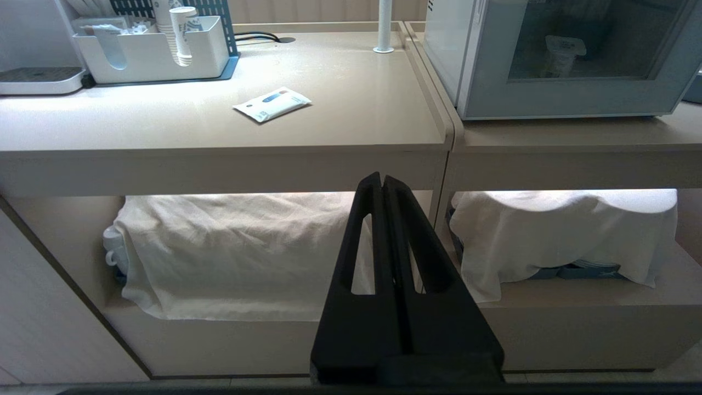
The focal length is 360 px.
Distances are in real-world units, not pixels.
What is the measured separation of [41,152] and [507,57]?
78.1 cm

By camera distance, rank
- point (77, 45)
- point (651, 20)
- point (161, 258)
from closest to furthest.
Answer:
point (651, 20) < point (77, 45) < point (161, 258)

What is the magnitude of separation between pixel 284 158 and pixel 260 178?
2.48 inches

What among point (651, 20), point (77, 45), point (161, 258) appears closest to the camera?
point (651, 20)

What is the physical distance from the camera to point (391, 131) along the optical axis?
62.1cm

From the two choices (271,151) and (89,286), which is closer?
(271,151)

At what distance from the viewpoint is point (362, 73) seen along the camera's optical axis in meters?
0.836

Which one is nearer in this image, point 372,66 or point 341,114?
point 341,114

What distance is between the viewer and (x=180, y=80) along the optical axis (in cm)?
81.4

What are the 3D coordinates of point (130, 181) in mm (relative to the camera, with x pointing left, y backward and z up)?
(393, -637, 36)

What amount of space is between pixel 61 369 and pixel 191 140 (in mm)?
1000

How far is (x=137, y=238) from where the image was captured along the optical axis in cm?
90.1

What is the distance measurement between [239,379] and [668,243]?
1.283 metres

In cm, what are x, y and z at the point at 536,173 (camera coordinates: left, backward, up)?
(-33.0, -63.0, 5.1)

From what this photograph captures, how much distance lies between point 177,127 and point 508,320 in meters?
0.927

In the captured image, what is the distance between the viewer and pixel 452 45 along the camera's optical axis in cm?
66.5

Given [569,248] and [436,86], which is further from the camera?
[569,248]

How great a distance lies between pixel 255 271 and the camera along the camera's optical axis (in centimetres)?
92.1

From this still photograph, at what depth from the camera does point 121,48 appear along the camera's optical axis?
75.7 centimetres

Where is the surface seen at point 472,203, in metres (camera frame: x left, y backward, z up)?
(-0.313, -0.914, -0.004)

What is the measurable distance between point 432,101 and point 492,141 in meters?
0.142

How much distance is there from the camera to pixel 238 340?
3.295 ft

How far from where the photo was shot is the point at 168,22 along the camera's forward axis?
0.778 metres
